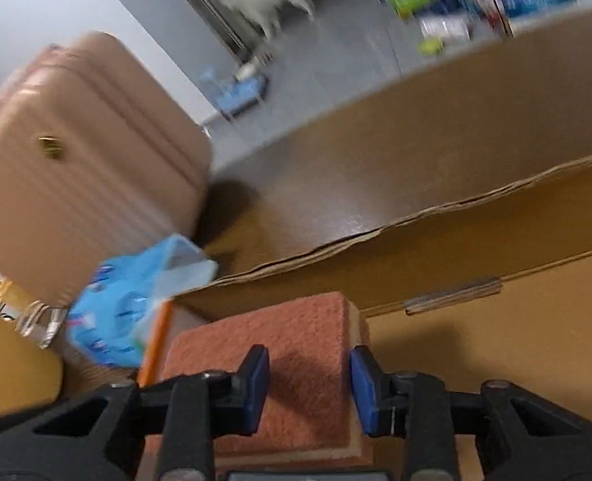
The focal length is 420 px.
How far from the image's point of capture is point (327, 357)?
138mm

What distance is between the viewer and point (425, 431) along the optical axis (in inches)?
2.74

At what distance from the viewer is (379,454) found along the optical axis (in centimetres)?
17.5

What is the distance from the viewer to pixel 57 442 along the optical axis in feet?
0.192

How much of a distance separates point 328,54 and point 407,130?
2441 mm

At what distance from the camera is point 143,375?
8.64 inches

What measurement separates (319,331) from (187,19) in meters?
3.136

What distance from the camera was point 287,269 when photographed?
0.225 metres

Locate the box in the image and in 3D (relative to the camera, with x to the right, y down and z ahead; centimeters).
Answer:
(565, 301), at (13.6, 3.0, 18.1)

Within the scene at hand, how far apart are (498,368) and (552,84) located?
0.236m

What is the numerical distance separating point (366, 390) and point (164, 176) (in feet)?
1.037

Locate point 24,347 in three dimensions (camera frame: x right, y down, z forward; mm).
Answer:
(-311, 119, 400)

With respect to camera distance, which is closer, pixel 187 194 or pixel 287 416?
pixel 287 416

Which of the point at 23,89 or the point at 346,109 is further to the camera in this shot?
the point at 346,109

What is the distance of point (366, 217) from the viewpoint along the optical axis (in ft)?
1.006

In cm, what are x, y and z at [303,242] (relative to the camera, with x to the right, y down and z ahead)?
(0.6, 0.2, 33.1)

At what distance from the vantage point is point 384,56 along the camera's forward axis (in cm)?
211.3

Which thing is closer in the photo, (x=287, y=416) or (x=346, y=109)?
(x=287, y=416)
